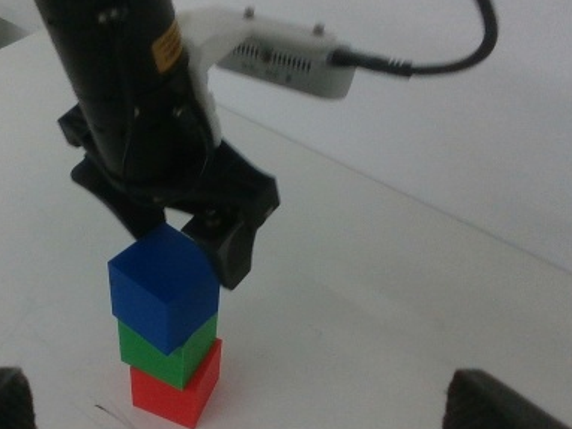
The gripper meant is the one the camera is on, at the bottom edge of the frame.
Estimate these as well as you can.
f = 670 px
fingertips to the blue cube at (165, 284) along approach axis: 0.247 m.
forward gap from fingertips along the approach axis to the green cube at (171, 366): 0.279 m.
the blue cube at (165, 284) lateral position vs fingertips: Left: 0.029 m.
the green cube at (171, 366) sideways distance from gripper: Left: 0.028 m.
